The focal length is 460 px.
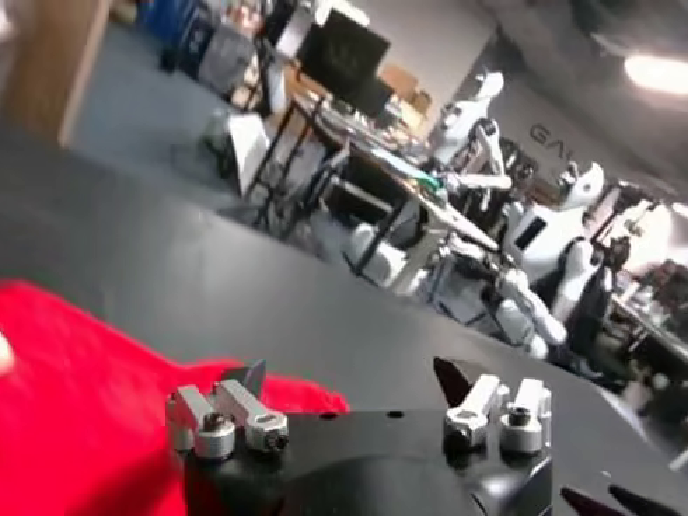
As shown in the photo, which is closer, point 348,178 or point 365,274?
point 365,274

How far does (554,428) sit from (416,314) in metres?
0.225

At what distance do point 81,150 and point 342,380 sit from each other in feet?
8.156

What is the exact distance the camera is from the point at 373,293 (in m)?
0.631

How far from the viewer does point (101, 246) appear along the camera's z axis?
0.376 metres

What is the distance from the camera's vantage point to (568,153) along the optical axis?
654.5 centimetres

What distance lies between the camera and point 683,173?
623.0 centimetres

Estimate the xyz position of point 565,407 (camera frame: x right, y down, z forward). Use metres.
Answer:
(0.325, 0.219, 0.679)

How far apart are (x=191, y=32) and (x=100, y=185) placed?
20.305ft

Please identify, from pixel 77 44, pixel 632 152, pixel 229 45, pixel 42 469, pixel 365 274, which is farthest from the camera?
pixel 632 152

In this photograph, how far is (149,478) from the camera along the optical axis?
224mm

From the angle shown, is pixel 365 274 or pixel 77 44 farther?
pixel 365 274

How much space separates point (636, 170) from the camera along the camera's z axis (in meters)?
6.352

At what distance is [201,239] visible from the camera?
1.581 ft

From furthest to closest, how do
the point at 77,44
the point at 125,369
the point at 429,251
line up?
the point at 429,251
the point at 77,44
the point at 125,369

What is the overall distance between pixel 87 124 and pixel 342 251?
5.881 feet

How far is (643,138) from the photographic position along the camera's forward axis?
6.222 metres

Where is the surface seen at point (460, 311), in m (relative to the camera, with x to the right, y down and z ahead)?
(0.887, 0.411, 3.539)

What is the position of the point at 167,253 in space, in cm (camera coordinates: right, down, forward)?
(-16.4, -0.5, 42.4)

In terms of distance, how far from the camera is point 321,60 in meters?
2.095

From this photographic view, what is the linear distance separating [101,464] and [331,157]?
2.082 metres

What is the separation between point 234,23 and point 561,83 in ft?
14.416

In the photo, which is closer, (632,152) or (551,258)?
(551,258)
